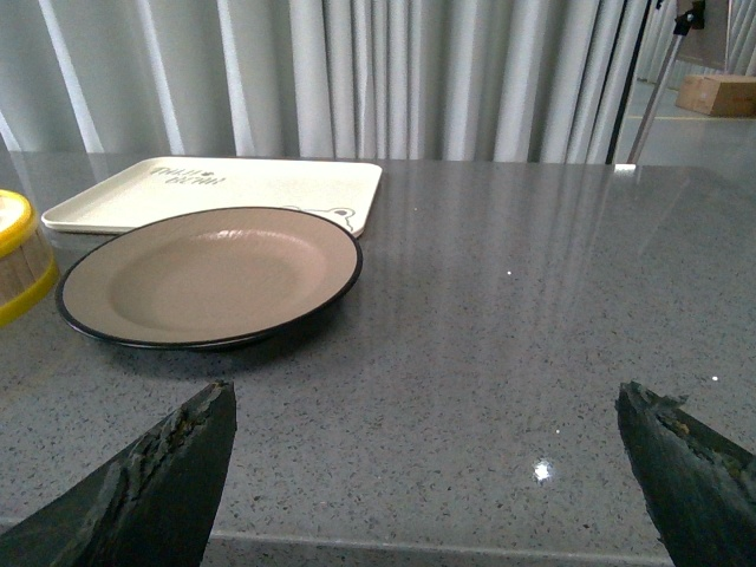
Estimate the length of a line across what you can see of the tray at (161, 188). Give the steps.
Real span ≈ 38.1 cm
Opposite edges: (79, 194), (372, 197)
Span in pixels = √((372 − 79)² + (197 − 194)²) = 293 px
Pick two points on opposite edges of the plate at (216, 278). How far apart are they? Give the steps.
Real span ≈ 21.5 cm
Opposite edges: (58, 304), (360, 254)
Span in pixels = √((360 − 58)² + (304 − 254)²) = 306 px
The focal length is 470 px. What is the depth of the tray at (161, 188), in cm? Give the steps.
Distance = focal length × real span ÷ span in pixels = 470 × 38.1 ÷ 293 = 61.1 cm
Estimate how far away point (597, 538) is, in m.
0.22
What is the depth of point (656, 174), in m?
0.74
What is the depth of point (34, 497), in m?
0.24
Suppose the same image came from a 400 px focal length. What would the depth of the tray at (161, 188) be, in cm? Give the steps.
Distance = focal length × real span ÷ span in pixels = 400 × 38.1 ÷ 293 = 52.0 cm
